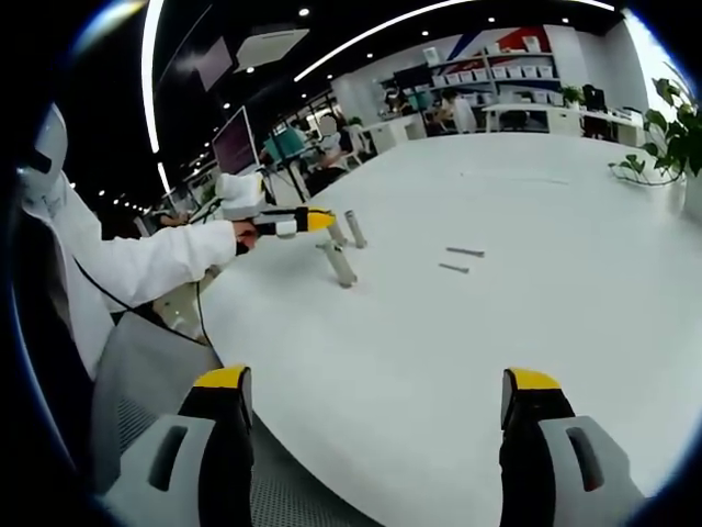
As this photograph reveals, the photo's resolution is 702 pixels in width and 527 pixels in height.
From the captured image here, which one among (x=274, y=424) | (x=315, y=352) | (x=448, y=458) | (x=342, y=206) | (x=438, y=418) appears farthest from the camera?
(x=342, y=206)

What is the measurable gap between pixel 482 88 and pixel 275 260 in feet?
17.59

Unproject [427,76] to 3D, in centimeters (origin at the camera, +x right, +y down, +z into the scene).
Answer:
(100.9, -316.6, 275.5)

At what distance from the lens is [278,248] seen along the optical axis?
0.51m

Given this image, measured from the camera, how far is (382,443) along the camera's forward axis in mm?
144

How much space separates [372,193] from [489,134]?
2.242 ft

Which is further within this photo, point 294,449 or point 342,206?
point 342,206

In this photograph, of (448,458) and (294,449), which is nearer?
(448,458)

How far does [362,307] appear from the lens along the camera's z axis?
27.0 cm

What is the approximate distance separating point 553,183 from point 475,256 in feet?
0.95

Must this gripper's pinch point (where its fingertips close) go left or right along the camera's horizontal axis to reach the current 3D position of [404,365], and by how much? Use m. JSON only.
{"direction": "right", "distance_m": 0.030}

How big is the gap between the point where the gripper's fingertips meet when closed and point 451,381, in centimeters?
8.2

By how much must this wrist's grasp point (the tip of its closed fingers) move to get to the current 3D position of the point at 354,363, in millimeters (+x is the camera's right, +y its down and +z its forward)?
(-14, 29, 88)

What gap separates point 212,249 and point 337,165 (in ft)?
7.86

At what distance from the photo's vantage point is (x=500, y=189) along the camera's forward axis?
0.38 meters

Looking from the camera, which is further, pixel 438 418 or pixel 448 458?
pixel 438 418

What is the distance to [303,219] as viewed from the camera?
1.137 feet

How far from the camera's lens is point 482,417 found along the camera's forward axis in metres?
0.13

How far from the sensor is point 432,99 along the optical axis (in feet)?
10.77

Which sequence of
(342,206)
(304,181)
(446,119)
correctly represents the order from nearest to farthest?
(342,206), (304,181), (446,119)

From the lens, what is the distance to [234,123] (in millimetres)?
633

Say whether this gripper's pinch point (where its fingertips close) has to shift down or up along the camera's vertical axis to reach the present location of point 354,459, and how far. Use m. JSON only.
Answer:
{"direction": "down", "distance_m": 0.085}

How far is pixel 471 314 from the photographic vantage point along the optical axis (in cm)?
20.9

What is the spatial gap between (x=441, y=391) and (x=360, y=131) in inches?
150.41

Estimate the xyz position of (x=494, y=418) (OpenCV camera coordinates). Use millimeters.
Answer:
(94, 109, 127)

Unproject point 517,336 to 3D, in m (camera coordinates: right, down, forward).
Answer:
(0.134, 0.059, 0.169)

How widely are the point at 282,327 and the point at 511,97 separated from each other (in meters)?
5.35
